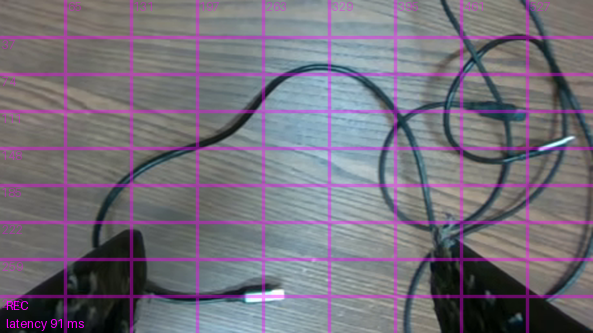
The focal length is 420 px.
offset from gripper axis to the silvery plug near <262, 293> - Left by 0.025 metres; down by 0.196 metres.
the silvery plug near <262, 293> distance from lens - 0.320 metres.
